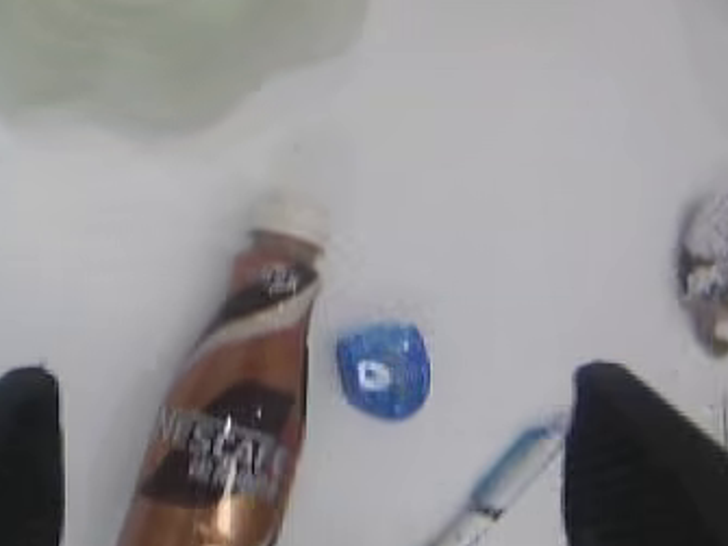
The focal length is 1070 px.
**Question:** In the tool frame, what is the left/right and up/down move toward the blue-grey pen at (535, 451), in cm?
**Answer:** right 9.9, down 21.1

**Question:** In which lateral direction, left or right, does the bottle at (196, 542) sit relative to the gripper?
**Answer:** left

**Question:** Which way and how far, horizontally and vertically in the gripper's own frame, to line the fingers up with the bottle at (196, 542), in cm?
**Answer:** left 3.9, down 19.0

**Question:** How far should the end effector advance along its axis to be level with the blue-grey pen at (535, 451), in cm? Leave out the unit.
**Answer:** 28.7

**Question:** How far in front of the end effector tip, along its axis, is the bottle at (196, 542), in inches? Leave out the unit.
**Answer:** 8.1

